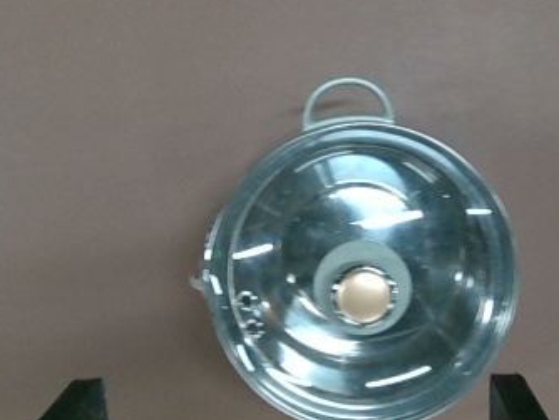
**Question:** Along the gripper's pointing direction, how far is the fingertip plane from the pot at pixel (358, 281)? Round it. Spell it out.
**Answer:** Twenty-eight centimetres.

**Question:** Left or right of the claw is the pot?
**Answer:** Right.

